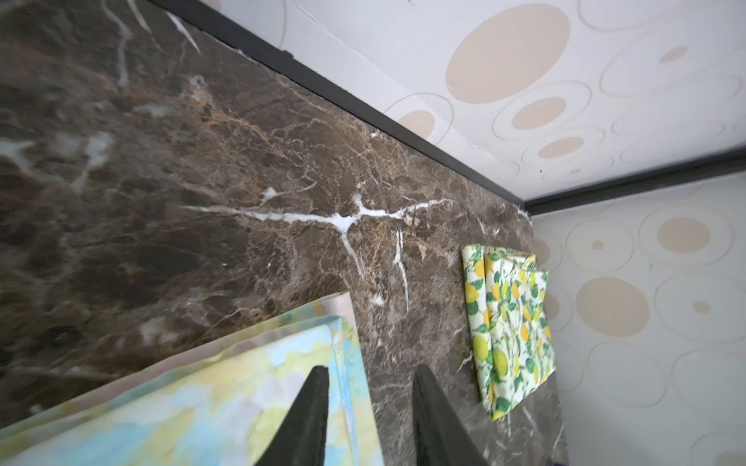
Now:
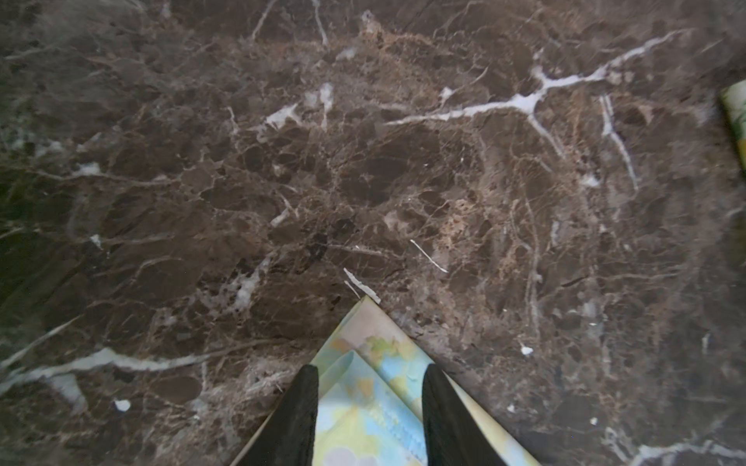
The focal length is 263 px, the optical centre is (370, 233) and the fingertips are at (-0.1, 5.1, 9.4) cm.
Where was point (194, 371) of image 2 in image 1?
out of view
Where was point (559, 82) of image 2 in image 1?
[371, 212]
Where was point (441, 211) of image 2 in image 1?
[228, 321]
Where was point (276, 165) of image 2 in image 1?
out of view
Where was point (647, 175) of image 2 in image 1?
[416, 299]
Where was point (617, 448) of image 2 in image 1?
out of view
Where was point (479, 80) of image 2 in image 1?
[306, 191]
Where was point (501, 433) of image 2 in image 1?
out of view
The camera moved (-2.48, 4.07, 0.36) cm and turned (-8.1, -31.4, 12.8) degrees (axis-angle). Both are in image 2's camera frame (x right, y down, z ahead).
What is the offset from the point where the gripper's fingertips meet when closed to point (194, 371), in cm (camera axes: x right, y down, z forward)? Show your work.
Match in image 1: out of view, so can't triangulate
Depth ≈ 12.5 cm
Right of the camera ≈ -8.4 cm
Down from the camera ≈ 6.1 cm
From the fingertips = (right, down, depth) - fingertips = (-8.4, 6.1, 12.5) - (-0.1, 5.1, 9.4) = (-8.3, 1.0, 3.1) cm
Is that point where the fingertips would close? no
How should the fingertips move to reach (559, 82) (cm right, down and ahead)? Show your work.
Match in image 1: (371, 212)
Lens distortion: small, but non-square pixels can throw off triangulation
Depth ≈ 18.7 cm
Right of the camera ≈ 13.5 cm
Down from the camera ≈ -10.1 cm
From the fingertips = (right, down, depth) - fingertips = (13.5, -10.1, 18.7) - (-0.1, 5.1, 9.4) = (13.6, -15.2, 9.3) cm
Is that point where the fingertips would close? no
